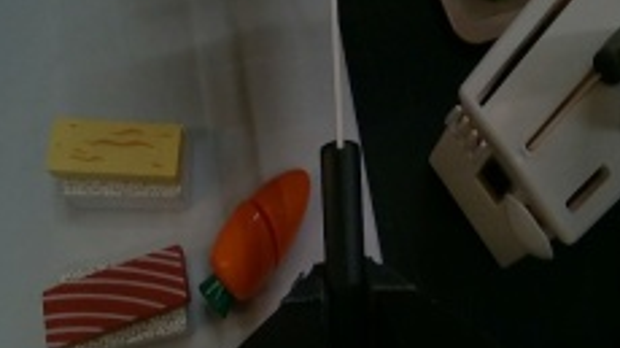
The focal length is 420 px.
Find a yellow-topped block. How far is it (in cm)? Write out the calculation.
Location: (101, 149)
Endpoints: (50, 146), (179, 154)
Span in the image = √((179 − 50)² + (154 − 146)²) = 129 px
Real span ≈ 8.1 cm
Distance = focal length × real span / span in the image = 420 × 8.1 / 129 = 26.4 cm
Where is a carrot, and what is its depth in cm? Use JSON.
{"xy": [262, 227], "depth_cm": 25.3}
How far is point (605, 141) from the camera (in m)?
0.174
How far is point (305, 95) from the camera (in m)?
0.310
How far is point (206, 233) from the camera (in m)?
0.283
